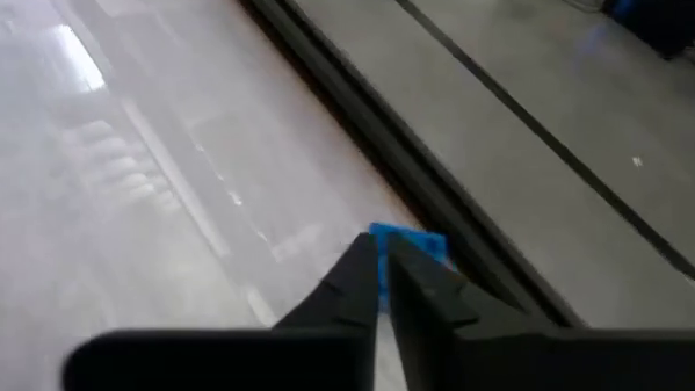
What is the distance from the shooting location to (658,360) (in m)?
0.036

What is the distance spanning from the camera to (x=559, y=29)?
1.241 m

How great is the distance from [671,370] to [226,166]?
0.171 meters

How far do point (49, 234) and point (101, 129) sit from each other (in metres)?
0.054

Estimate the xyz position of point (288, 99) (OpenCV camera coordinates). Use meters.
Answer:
(-0.032, -0.053, 0.208)

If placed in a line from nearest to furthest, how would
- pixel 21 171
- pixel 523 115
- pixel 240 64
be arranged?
pixel 21 171 < pixel 240 64 < pixel 523 115

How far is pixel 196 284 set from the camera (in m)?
0.151

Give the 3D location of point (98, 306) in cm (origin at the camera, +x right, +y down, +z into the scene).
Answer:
(-9.3, 4.2, 13.9)

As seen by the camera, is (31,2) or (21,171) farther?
(31,2)

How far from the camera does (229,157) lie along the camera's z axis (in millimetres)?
182

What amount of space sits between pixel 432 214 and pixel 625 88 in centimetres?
131.9

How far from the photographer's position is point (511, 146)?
88.4 cm

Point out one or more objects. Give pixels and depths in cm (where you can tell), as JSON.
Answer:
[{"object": "black frame rail", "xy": [352, 123], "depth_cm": 20.6}, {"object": "small blue block", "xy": [415, 245]}]

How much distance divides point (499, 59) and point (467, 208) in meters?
1.051

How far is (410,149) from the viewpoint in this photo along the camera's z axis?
196 mm

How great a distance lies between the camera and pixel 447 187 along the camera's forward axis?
0.189 metres

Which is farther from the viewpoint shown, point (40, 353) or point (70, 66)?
point (70, 66)

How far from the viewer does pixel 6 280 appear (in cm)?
13.7
